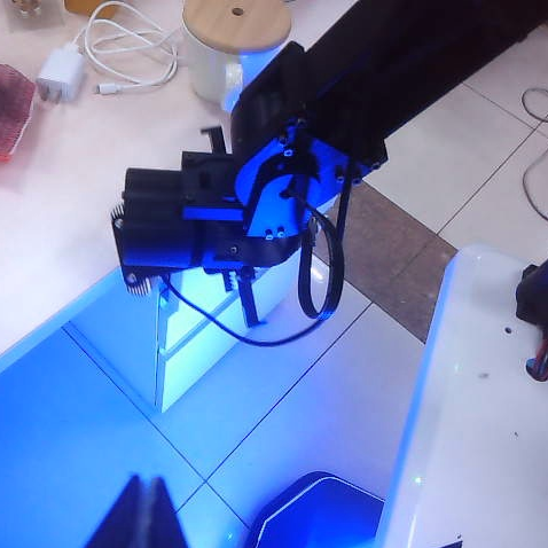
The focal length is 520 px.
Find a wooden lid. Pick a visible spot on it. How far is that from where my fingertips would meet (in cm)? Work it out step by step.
Where the fingertips would meet: pixel (146, 485), depth ≈ 9.5 cm
Wooden lid: pixel (229, 25), depth ≈ 48.7 cm
Ahead = object depth − fingertip depth = 48.7 − 9.5 = 39.2 cm
Right of the fingertips ≈ 3.9 cm
Down from the fingertips ≈ -27.2 cm
Distance = √(ahead² + right² + down²) = √(39.2² + 3.9² + (-27.2)²) = 47.9 cm
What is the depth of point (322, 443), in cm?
119.0
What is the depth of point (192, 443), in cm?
116.2
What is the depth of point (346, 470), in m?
1.166
